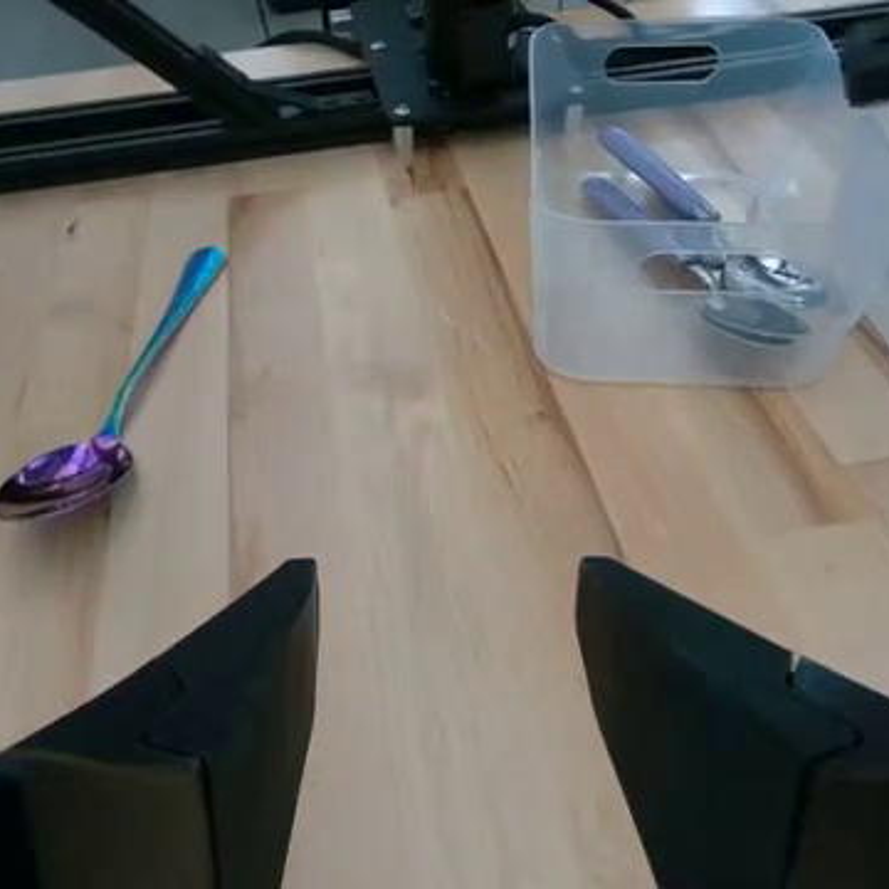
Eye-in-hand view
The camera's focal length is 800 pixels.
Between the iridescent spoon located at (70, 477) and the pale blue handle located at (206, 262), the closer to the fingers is the iridescent spoon.
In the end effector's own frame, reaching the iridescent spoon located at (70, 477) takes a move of 12.8 cm left, 6.0 cm down and 18.1 cm forward.
